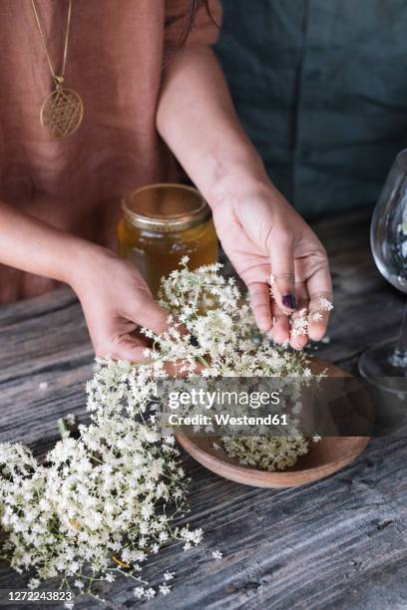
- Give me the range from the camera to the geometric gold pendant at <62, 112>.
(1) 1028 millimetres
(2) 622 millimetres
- 1
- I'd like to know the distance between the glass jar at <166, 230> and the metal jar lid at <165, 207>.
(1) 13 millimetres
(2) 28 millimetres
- 2
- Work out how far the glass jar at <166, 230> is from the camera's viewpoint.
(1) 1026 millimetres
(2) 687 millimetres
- 1
